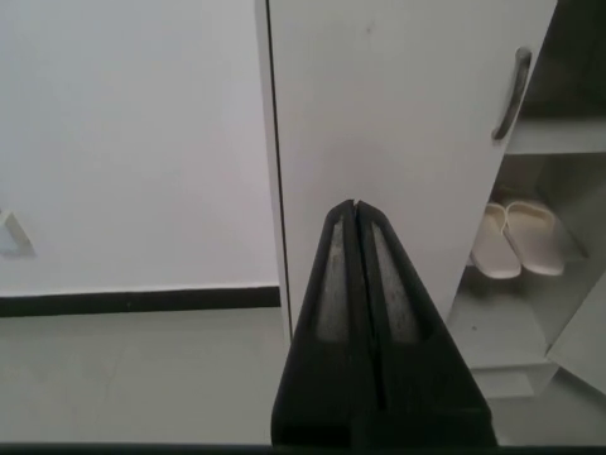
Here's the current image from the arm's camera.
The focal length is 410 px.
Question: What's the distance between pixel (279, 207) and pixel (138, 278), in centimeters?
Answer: 61.1

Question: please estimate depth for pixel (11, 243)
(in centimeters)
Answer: 83.1

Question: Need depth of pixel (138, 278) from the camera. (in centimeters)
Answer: 94.3

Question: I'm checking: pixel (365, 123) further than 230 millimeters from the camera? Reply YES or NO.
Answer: YES

